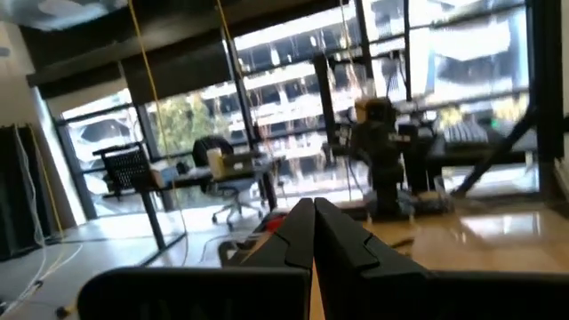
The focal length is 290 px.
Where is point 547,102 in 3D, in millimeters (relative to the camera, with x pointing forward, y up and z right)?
(612, 129, 559)

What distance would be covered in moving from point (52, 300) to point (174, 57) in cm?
270.7

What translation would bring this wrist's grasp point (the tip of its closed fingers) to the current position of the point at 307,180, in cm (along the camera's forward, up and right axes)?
(330.4, -18.5, 22.6)

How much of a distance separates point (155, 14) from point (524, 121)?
375.0cm

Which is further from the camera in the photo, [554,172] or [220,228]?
[220,228]

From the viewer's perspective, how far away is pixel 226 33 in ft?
10.521

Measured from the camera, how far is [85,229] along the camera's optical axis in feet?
13.904

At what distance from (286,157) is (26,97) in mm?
3522

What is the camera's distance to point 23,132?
3669mm

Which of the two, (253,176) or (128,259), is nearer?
(253,176)

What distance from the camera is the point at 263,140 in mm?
3444

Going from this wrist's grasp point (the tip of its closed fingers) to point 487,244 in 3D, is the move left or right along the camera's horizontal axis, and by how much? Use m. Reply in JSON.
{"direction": "right", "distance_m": 0.389}

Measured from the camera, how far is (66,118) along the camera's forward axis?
3929 mm

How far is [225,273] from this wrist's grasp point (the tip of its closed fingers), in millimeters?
76

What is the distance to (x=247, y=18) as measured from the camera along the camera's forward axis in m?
3.131

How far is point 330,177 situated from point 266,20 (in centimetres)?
188.2

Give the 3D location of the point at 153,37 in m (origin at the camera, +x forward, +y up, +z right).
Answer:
(3.373, 1.476, -1.580)

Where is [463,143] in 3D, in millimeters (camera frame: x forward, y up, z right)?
(959, 64, 592)

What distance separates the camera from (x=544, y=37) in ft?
1.925

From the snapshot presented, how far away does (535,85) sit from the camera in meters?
0.619

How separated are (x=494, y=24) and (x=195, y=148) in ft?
10.394

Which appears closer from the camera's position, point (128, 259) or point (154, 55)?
point (128, 259)

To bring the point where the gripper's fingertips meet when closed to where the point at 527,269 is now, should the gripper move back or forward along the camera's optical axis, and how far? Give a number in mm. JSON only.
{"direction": "forward", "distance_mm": 368}

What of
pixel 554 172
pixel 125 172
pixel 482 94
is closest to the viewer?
pixel 554 172

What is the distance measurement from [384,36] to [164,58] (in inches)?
98.88

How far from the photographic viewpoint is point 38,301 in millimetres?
2472

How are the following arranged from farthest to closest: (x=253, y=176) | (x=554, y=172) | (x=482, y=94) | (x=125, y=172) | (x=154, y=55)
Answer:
(x=154, y=55) → (x=482, y=94) → (x=125, y=172) → (x=253, y=176) → (x=554, y=172)
